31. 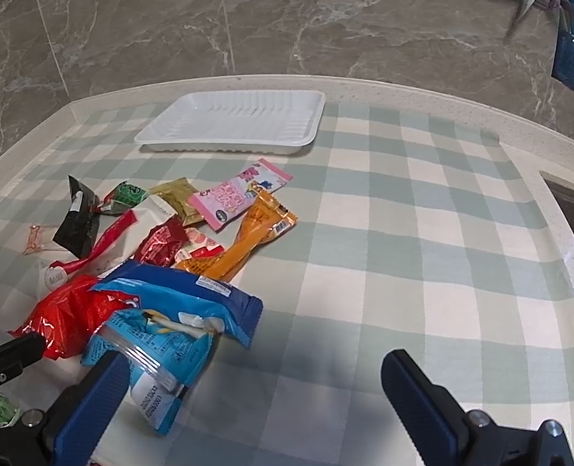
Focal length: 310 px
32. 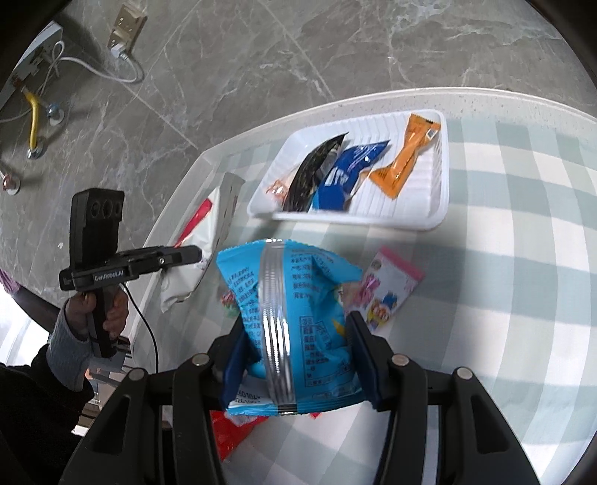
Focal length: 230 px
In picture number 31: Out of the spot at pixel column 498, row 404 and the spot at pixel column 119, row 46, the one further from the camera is the spot at pixel column 119, row 46.
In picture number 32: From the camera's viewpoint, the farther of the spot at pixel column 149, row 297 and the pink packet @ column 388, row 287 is the spot at pixel column 149, row 297.
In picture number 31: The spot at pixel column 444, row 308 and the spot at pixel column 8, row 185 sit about 76.3 cm from each other.
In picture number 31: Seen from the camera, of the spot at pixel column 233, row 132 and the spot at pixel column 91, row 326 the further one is the spot at pixel column 233, row 132.
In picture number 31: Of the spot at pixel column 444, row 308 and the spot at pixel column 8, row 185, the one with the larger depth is the spot at pixel column 8, row 185.
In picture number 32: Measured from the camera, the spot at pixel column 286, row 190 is 33.4 cm away.
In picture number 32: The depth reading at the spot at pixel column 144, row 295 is 50.9 cm.
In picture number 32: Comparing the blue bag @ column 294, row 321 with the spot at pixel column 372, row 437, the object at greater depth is the spot at pixel column 372, row 437.
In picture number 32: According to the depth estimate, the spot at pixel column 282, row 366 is 8.3 cm from the camera.
